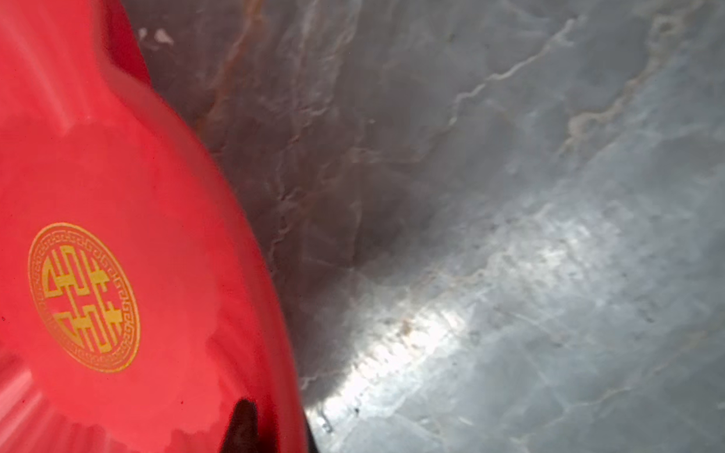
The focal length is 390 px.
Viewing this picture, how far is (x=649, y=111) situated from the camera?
10.7 cm

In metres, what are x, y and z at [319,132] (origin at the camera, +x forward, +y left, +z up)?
(0.111, 0.013, 0.026)

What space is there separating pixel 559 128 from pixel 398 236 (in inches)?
1.85

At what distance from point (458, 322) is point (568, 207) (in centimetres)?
4.1

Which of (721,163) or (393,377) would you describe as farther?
(393,377)

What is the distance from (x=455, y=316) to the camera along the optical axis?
126mm

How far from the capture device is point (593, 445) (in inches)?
5.35

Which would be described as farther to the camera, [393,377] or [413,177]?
[393,377]

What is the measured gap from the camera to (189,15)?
0.104m

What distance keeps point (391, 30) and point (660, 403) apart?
4.66 inches

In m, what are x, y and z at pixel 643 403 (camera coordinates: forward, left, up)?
(0.130, -0.073, -0.044)

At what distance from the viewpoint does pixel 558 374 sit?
0.426 feet

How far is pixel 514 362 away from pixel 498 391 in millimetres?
10

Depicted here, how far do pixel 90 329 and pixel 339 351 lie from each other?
0.296 feet

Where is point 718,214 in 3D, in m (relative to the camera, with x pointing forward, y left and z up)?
(0.113, -0.080, 0.004)

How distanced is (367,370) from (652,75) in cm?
10.5

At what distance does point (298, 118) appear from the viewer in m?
0.111

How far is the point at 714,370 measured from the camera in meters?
0.125

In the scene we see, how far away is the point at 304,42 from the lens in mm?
105

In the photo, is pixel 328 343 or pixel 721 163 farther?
pixel 328 343

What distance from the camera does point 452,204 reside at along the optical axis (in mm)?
116
